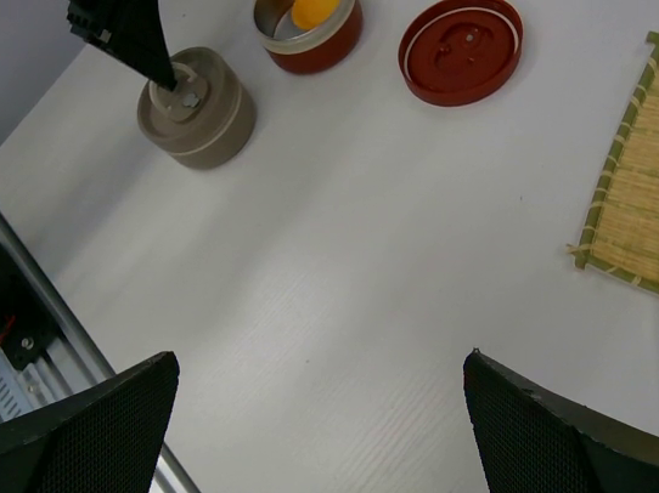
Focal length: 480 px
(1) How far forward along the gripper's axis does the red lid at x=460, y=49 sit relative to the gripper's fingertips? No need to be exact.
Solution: 41 centimeters more.
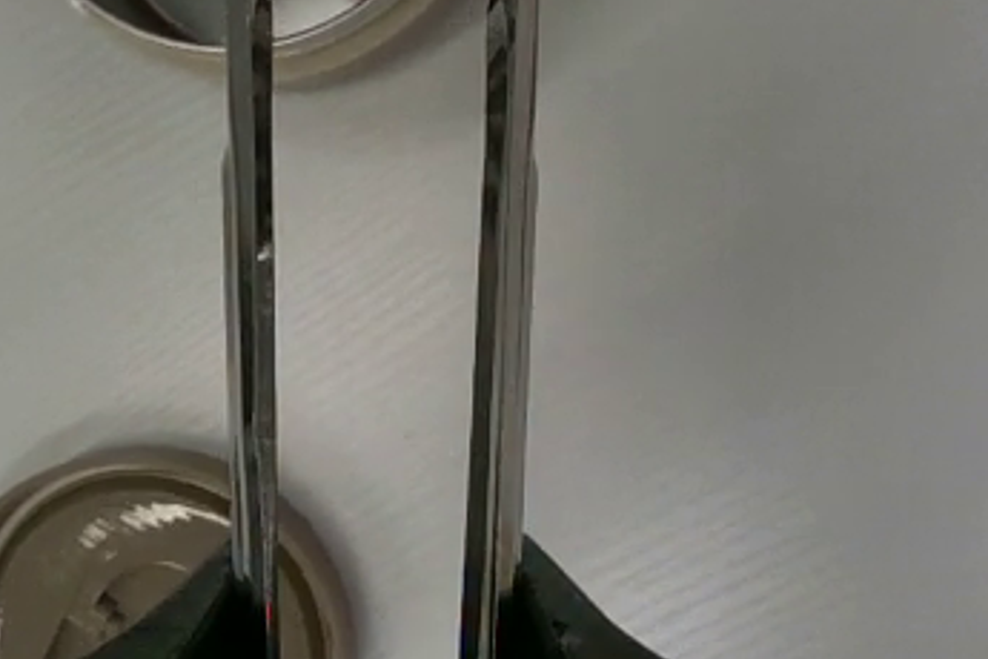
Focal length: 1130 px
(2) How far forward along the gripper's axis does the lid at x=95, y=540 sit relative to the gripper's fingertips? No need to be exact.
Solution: 9 centimeters more.
